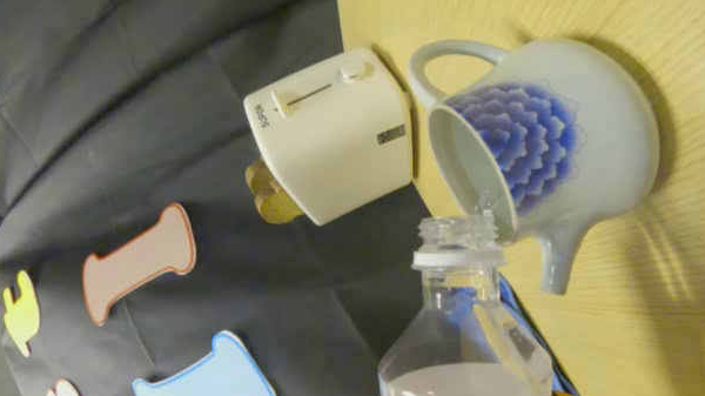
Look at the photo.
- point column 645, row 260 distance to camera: 12.7 cm.
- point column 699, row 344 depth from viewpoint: 10.0 cm.
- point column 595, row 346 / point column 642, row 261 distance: 13.3 cm.
